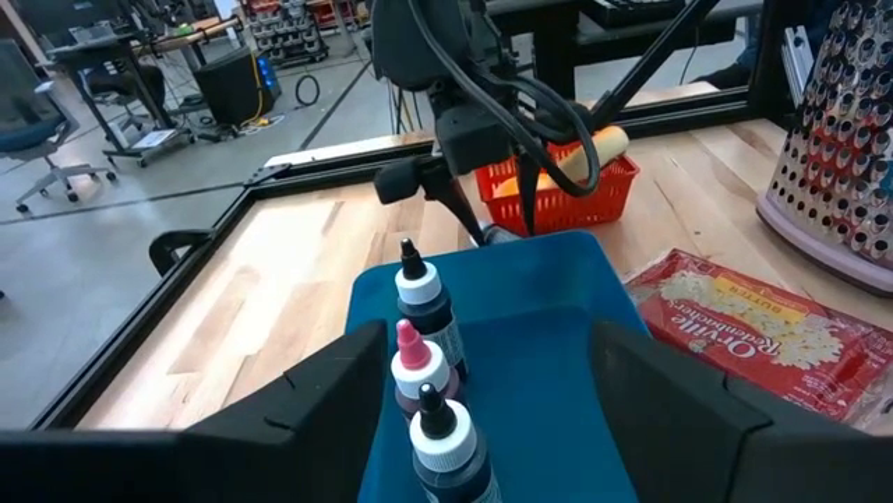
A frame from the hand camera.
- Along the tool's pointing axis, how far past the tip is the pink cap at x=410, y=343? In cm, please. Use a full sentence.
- The fingertips would come level with the pink cap at x=410, y=343 after a forward move of 9.1 centimetres.
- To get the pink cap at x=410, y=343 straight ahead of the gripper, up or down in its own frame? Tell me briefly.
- You'd move down.
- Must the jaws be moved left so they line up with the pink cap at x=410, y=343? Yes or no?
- yes
